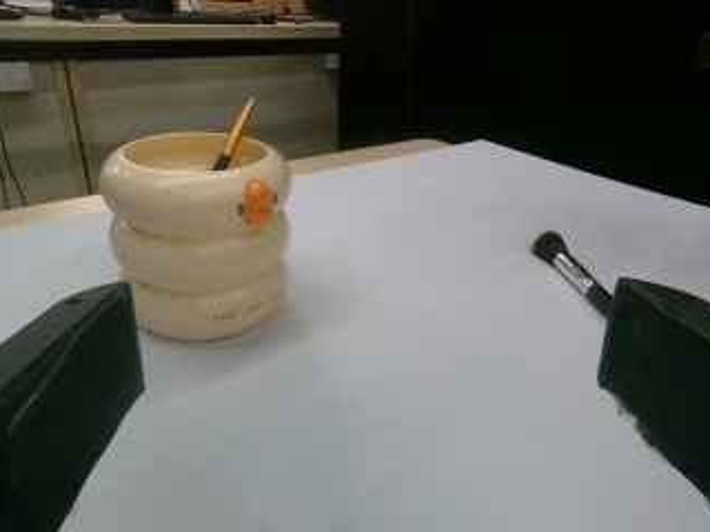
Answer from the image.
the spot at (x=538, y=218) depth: 18.7 inches
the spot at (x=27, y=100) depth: 47.4 inches
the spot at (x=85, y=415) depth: 2.7 inches
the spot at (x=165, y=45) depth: 40.7 inches
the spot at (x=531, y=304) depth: 13.3 inches
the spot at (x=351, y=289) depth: 13.2 inches
